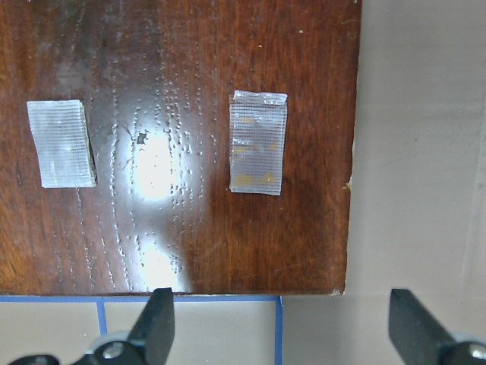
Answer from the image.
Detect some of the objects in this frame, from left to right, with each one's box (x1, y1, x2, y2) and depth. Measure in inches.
brown wooden board: [0, 0, 361, 294], 8.1 in
white mesh patch: [27, 100, 96, 188], 8.3 in
white mesh patch: [230, 90, 287, 195], 8.3 in

